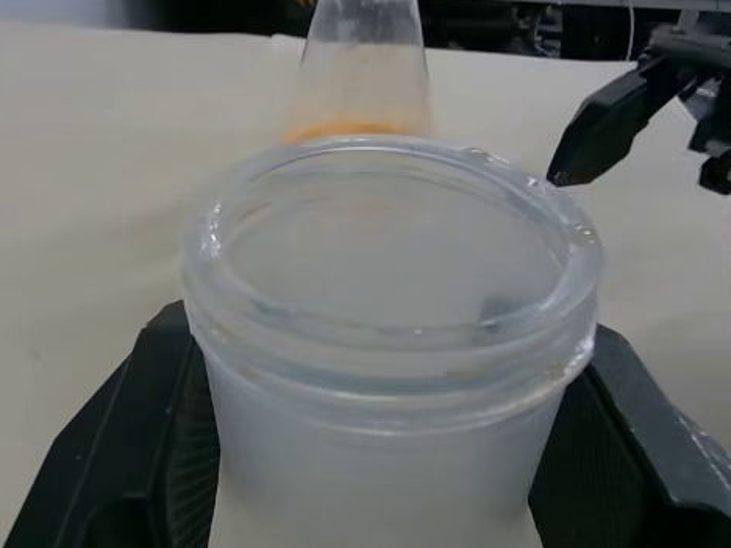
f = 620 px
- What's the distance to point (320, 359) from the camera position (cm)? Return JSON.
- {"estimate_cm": 6.0}
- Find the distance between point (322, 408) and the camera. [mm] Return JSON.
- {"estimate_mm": 61}
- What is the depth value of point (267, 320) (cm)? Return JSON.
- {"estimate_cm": 6.2}
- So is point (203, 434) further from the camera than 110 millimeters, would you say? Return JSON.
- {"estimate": false}
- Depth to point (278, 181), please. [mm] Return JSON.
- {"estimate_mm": 86}
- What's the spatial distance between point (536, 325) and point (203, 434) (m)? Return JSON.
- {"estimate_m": 0.039}
